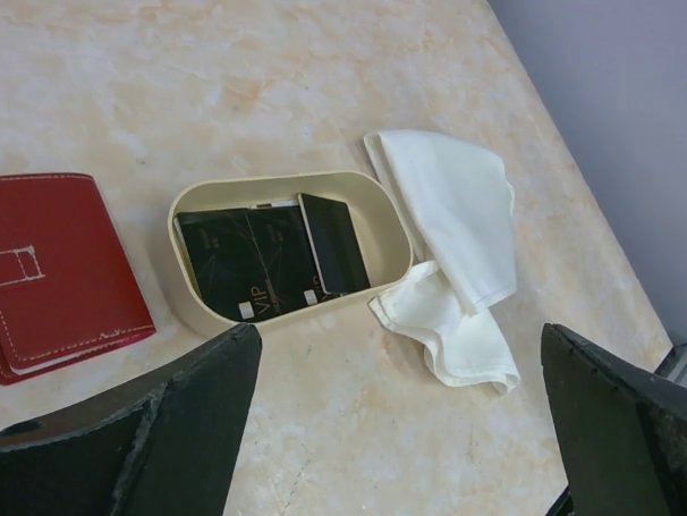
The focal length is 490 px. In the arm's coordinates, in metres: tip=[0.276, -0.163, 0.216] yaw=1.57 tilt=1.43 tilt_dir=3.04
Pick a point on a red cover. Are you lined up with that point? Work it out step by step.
Red cover: pixel (41, 275)
Where the gripper would land if it went straight down: (205, 444)
Offset right in the image: about -0.108 m
Offset up in the image: about 0.067 m
Image right, in the arm's axes = (cos(yaw), sin(yaw)) = (cos(1.57), sin(1.57)) = (0.001, 1.000)
Image up, in the arm's axes = (-sin(yaw), cos(yaw)) = (-1.000, 0.001)
Move = offset right * image right + offset up * image up = -0.108 * (0.001, 1.000) + 0.067 * (-1.000, 0.001) = (-0.067, -0.108) m
Goal = tip + move = (0.276, -0.163) + (-0.067, -0.108) = (0.209, -0.271) m
Distance to move = sqrt((-0.067)^2 + (-0.108)^2) = 0.127 m
Lined up (within 0.02 m)? 0.127 >= 0.02, so no
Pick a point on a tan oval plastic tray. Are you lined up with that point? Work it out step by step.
Tan oval plastic tray: pixel (352, 187)
Where the gripper would land if it went straight down: (205, 444)
Offset right in the image: about 0.072 m
Offset up in the image: about 0.213 m
Image right, in the arm's axes = (cos(yaw), sin(yaw)) = (cos(1.57), sin(1.57)) = (0.001, 1.000)
Image up, in the arm's axes = (-sin(yaw), cos(yaw)) = (-1.000, 0.001)
Move = offset right * image right + offset up * image up = 0.072 * (0.001, 1.000) + 0.213 * (-1.000, 0.001) = (-0.213, 0.072) m
Goal = tip + move = (0.276, -0.163) + (-0.213, 0.072) = (0.063, -0.091) m
Distance to move = sqrt((-0.213)^2 + 0.072^2) = 0.225 m
Lined up (within 0.02 m)? 0.225 >= 0.02, so no
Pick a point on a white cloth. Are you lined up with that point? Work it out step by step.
White cloth: pixel (441, 176)
Where the gripper would land if it went straight down: (205, 444)
Offset right in the image: about 0.172 m
Offset up in the image: about 0.276 m
Image right, in the arm's axes = (cos(yaw), sin(yaw)) = (cos(1.57), sin(1.57)) = (0.001, 1.000)
Image up, in the arm's axes = (-sin(yaw), cos(yaw)) = (-1.000, 0.001)
Move = offset right * image right + offset up * image up = 0.172 * (0.001, 1.000) + 0.276 * (-1.000, 0.001) = (-0.276, 0.172) m
Goal = tip + move = (0.276, -0.163) + (-0.276, 0.172) = (0.000, 0.009) m
Distance to move = sqrt((-0.276)^2 + 0.172^2) = 0.325 m
Lined up (within 0.02 m)? 0.325 >= 0.02, so no
